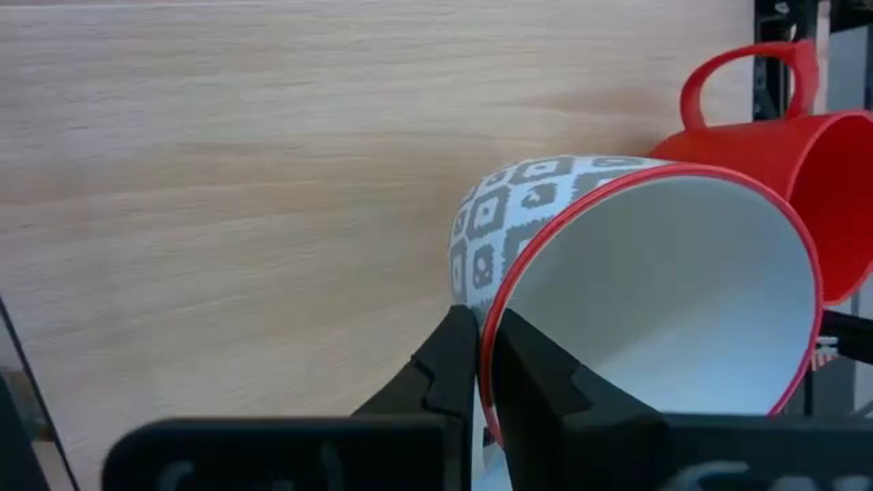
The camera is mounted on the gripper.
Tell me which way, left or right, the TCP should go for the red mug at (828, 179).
It's right for the red mug at (828, 179).
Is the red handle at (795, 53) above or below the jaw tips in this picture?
In the picture, the red handle at (795, 53) is above the jaw tips.
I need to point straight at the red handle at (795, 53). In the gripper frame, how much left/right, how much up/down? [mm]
It's 153 mm to the right and 72 mm up in the gripper's frame.
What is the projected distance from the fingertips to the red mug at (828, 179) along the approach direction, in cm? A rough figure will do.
12 cm forward.
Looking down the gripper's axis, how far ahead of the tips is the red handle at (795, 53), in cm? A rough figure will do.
Estimated 12 cm.
